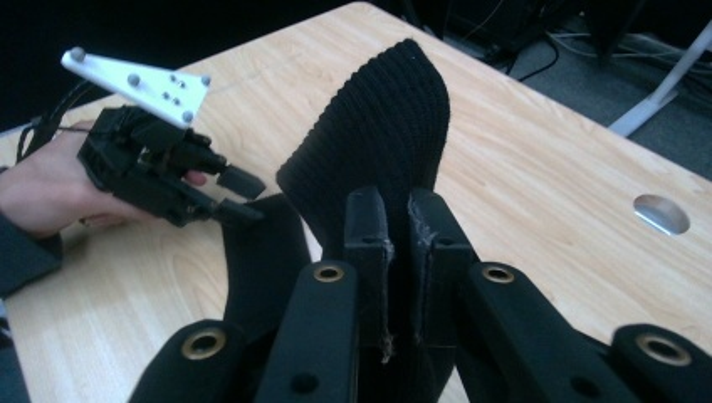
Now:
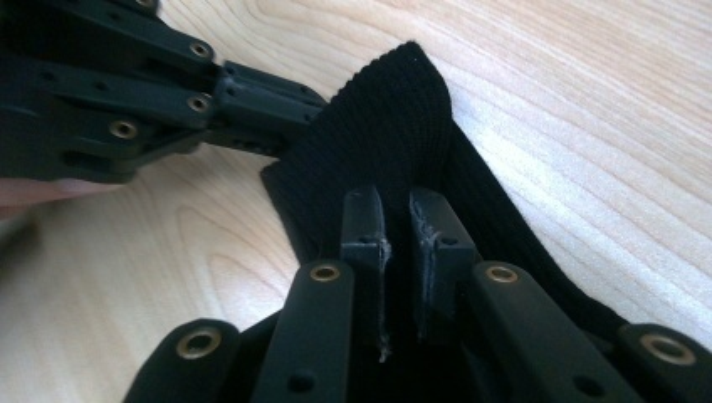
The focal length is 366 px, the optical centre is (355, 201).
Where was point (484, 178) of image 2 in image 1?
[290, 242]
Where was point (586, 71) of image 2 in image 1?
hidden
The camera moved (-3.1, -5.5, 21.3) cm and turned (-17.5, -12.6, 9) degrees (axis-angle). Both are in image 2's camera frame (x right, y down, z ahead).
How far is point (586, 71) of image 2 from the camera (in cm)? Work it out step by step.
Match in image 1: hidden, so can't triangulate
Depth by eye ≈ 13.1 cm
